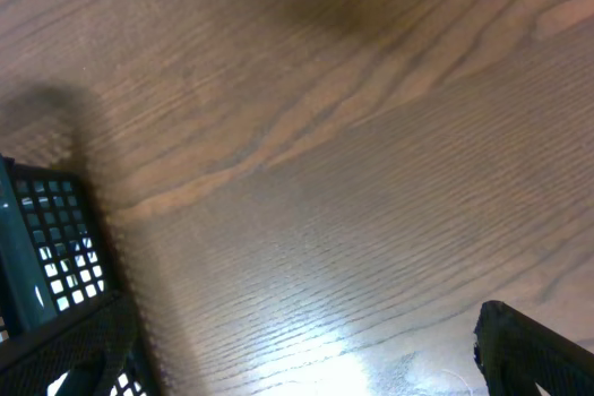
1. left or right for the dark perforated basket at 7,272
From the hand's current position, the dark perforated basket at 7,272 is to the left.
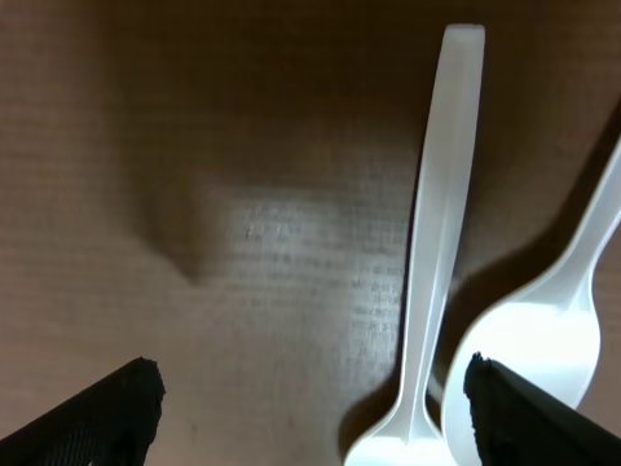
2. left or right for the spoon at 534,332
From the hand's current position, the spoon at 534,332 is to the right.
